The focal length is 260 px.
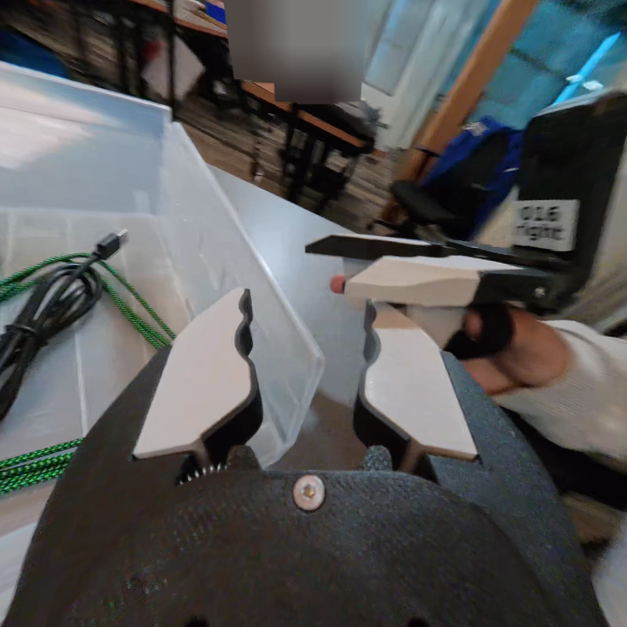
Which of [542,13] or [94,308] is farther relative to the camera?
[542,13]

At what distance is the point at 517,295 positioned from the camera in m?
0.119

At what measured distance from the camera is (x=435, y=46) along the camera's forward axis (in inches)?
184.46

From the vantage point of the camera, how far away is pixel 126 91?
230.9 cm

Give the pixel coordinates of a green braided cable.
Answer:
(136,312)

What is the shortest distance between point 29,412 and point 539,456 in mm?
367

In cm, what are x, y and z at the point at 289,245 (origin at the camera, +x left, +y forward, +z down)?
(3.2, 34.6, -9.0)

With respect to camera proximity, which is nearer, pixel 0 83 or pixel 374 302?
pixel 374 302

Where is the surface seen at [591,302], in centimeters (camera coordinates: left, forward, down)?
(-229.4, 217.3, -9.0)

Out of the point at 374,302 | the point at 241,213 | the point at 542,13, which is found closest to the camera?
the point at 374,302

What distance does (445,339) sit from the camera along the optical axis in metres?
0.140

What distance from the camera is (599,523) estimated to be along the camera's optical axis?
217mm

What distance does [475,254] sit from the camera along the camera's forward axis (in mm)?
164

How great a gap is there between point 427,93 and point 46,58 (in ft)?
18.413

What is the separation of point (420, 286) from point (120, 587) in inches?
4.43

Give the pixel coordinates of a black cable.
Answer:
(61, 298)

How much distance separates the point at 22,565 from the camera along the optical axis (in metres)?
0.108

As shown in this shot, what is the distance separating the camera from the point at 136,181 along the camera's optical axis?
0.256 metres

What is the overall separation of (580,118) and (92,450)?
0.776 ft
